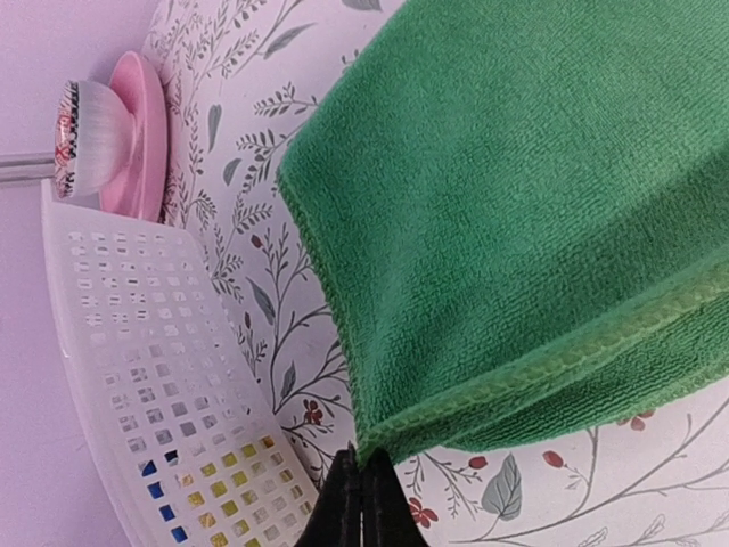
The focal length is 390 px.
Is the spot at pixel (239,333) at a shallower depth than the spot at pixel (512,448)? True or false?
False.

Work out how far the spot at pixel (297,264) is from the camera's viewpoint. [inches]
7.3 in.

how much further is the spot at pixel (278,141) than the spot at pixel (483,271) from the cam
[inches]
2.7 in.

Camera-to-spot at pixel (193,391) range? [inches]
6.9 in.

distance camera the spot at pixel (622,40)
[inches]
3.0 in.

